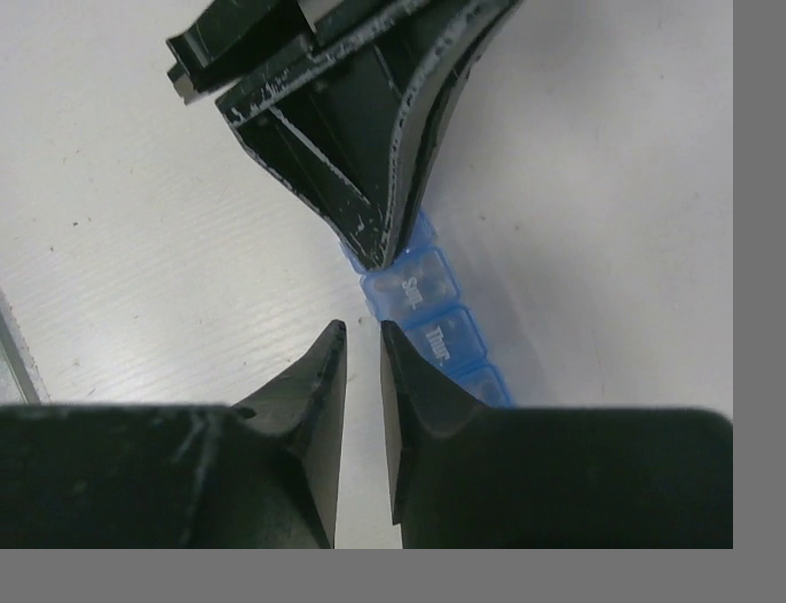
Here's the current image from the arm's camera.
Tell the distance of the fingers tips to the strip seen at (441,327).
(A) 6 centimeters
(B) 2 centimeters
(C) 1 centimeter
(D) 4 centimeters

(A)

